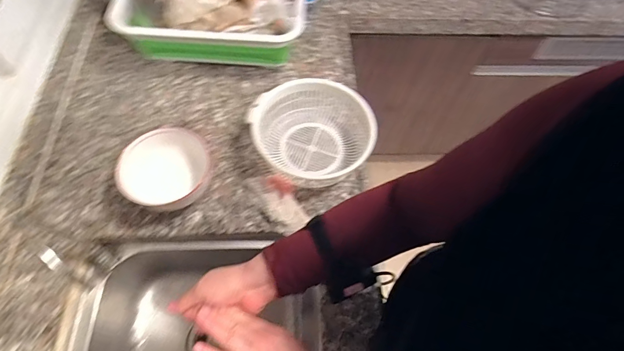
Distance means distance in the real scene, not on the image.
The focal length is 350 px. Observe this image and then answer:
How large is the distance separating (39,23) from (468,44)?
101.1 cm

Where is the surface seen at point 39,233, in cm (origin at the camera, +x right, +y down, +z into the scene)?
(-43.3, 9.2, 56.0)

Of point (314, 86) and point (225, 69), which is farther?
point (225, 69)

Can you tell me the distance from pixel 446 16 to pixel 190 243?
80.0cm

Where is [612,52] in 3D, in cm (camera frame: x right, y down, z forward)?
(88.0, -36.2, 103.2)

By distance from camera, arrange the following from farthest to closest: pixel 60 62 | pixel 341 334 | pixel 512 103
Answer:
pixel 512 103 > pixel 60 62 > pixel 341 334

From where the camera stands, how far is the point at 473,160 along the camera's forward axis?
33.3 cm

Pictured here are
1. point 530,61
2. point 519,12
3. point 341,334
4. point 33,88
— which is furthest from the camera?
point 530,61

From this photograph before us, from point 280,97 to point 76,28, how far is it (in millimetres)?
487

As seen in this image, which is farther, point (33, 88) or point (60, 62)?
point (60, 62)

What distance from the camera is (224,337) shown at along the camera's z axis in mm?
402

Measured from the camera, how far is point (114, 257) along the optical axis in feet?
1.833

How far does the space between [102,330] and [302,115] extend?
0.557m

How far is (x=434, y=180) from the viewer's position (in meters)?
0.365

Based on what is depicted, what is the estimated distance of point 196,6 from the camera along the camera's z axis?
67.0 centimetres

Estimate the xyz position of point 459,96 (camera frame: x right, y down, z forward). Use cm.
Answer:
(50.3, -26.8, 119.9)

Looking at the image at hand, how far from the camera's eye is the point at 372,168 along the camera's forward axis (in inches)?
63.27

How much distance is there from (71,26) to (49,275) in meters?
0.518

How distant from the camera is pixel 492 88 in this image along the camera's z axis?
117.2 cm

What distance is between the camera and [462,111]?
4.125ft

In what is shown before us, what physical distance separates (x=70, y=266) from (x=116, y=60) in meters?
0.437

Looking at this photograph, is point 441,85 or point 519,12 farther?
point 441,85

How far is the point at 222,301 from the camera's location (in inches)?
16.96
